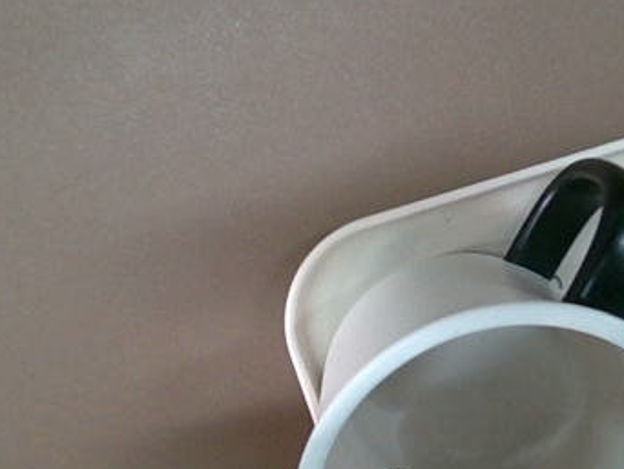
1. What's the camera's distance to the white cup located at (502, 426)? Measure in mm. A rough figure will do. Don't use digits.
two hundred thirty millimetres
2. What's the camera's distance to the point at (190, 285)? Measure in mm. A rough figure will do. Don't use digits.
two hundred thirty-one millimetres
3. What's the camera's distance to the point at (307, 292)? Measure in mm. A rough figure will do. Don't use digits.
two hundred twenty-four millimetres
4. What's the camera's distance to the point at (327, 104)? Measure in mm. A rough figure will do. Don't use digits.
two hundred twenty millimetres
